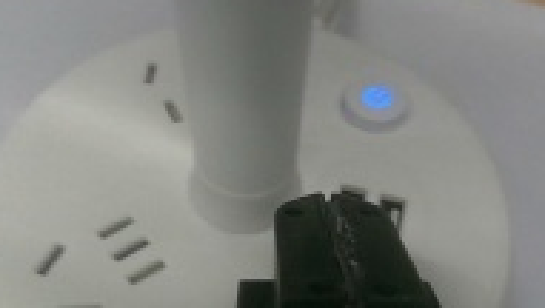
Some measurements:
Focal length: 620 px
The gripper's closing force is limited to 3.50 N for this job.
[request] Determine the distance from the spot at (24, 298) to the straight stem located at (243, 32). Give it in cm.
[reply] ~6.8 centimeters
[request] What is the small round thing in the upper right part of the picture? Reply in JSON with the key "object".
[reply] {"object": "round button with a blue light"}
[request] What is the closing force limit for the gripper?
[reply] The closing force limit is 3.50 N.
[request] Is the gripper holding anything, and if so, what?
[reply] No, the gripper doesn't appear to be holding anything.
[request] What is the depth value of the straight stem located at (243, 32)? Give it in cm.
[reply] ~9.2 centimeters
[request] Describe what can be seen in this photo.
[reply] A round white base with a thick, upright white column rises from a pale surface. The base has several short dark slots or marks and a round button with a blue light. Black gripper jaws reach in from the bottom of the picture.
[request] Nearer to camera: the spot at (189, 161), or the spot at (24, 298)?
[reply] The spot at (24, 298)
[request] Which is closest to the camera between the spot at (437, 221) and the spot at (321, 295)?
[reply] The spot at (321, 295)
